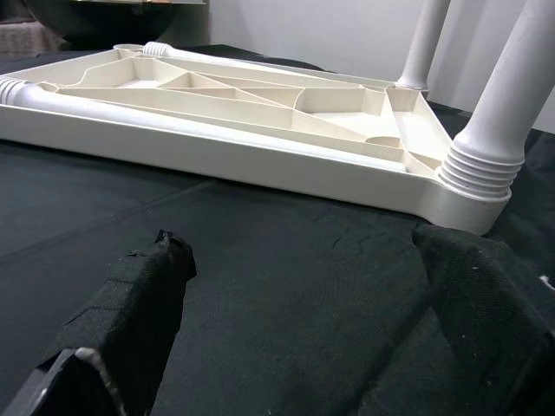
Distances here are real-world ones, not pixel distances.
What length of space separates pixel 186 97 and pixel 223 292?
27.8 centimetres

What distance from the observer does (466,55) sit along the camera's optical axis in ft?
1.886

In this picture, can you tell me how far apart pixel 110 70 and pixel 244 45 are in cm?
43.8

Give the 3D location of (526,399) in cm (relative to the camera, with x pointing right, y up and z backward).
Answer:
(4.3, -3.4, -6.2)

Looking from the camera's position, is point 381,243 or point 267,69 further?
point 267,69

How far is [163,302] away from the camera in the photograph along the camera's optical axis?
0.265 feet

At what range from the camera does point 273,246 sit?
0.242m

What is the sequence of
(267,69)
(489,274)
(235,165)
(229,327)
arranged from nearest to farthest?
1. (489,274)
2. (229,327)
3. (235,165)
4. (267,69)

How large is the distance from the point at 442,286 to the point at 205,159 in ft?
0.813

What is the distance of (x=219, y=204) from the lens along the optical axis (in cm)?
28.2

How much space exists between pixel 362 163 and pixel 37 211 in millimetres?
243

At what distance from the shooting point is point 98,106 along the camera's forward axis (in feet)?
1.074

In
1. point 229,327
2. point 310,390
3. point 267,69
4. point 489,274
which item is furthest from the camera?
point 267,69

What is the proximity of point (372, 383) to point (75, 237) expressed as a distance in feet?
0.654

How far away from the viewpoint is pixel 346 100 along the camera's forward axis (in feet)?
1.679

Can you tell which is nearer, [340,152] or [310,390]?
[310,390]

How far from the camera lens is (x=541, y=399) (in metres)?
0.061

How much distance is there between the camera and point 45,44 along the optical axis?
0.883 metres

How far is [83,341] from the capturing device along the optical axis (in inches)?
2.31

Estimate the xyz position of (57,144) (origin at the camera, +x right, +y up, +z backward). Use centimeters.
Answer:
(-20.3, 5.6, -32.5)

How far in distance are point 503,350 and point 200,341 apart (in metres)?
0.139

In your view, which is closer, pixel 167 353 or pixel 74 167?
pixel 167 353

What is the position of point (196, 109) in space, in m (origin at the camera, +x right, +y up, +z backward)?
(-0.094, 0.110, -0.407)
